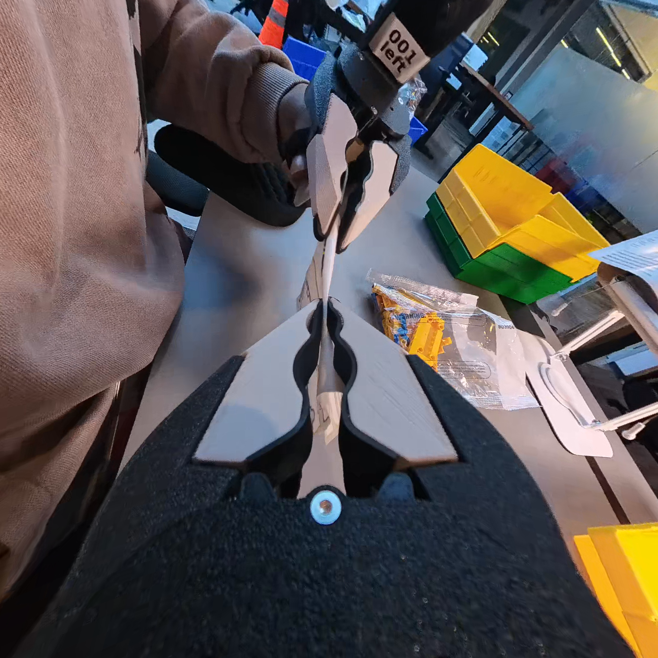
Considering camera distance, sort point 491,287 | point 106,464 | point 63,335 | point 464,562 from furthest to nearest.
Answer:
1. point 491,287
2. point 106,464
3. point 63,335
4. point 464,562

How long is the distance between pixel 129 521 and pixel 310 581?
0.121 feet

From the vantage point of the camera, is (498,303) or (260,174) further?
(498,303)

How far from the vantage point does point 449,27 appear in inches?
6.90

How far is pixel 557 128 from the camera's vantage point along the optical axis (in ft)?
13.65

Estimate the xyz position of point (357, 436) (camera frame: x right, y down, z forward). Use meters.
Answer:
(0.007, 0.027, 0.069)

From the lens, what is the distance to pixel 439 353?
0.32 metres

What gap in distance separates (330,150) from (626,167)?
5.13m

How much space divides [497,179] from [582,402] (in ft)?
1.53

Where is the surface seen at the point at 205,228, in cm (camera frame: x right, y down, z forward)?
(-12.8, -10.4, 28.6)

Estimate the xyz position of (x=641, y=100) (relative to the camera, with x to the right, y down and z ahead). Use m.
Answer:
(3.801, -2.783, 3.359)

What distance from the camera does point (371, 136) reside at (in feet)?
0.71

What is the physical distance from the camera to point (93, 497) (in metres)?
0.15

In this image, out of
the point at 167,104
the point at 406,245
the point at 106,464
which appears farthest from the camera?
the point at 406,245

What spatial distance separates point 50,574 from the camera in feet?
0.47

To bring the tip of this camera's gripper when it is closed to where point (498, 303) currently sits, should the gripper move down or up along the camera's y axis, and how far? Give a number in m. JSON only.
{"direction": "up", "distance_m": 0.038}

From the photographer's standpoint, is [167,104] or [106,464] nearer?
[106,464]

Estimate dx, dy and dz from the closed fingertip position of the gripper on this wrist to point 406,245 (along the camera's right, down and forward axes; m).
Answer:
(0.141, -0.138, 0.350)

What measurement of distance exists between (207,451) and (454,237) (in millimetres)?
561

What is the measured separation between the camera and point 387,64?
213 mm

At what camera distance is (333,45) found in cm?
216.0

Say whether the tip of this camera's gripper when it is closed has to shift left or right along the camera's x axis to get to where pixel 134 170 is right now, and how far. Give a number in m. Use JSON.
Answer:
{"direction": "left", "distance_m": 0.124}

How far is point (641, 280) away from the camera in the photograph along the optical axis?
397mm

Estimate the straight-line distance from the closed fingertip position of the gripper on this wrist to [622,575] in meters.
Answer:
0.38

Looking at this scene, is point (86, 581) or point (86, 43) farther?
point (86, 43)

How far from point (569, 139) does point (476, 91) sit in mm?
2069

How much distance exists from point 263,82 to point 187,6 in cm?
10.4
